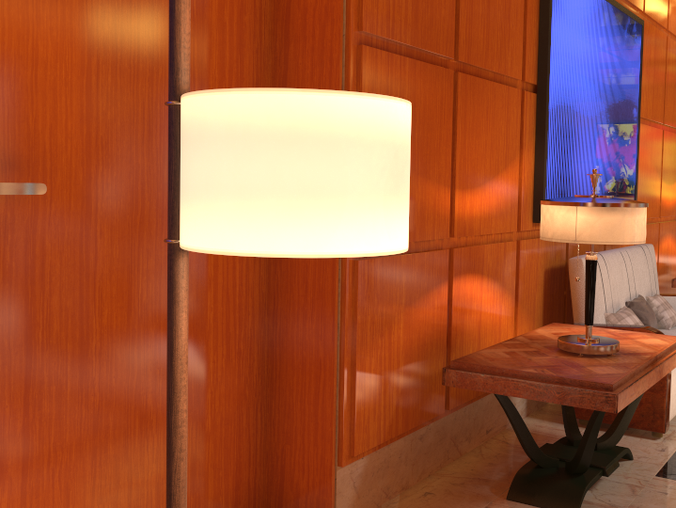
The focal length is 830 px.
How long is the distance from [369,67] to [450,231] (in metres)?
0.99

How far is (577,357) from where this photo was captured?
3.54 meters

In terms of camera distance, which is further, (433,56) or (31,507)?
(433,56)

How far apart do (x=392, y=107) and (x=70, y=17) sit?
1.75 meters

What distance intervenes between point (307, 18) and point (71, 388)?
5.09ft

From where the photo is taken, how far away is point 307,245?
96cm

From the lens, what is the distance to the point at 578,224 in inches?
134

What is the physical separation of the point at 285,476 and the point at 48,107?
1673mm

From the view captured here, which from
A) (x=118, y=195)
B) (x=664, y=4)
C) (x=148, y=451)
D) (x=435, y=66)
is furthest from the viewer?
(x=664, y=4)

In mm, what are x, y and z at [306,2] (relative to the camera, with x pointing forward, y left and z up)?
(3093, 115, 938)

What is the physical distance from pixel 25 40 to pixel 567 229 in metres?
2.18

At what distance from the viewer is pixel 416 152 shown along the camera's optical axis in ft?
11.3

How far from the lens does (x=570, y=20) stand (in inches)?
187

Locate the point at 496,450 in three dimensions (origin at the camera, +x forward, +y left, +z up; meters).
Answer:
(4.19, -0.80, -0.99)

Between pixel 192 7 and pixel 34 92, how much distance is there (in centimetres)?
71

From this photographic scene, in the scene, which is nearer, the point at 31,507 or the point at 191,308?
the point at 31,507

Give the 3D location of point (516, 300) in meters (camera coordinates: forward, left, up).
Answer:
(4.48, -0.97, -0.25)

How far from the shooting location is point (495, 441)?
14.2ft

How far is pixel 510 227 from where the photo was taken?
431 cm

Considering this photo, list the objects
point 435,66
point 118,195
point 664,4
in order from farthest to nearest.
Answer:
point 664,4
point 435,66
point 118,195

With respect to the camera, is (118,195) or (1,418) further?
(118,195)

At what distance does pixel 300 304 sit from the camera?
10.5 feet

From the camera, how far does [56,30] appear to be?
2.42 metres
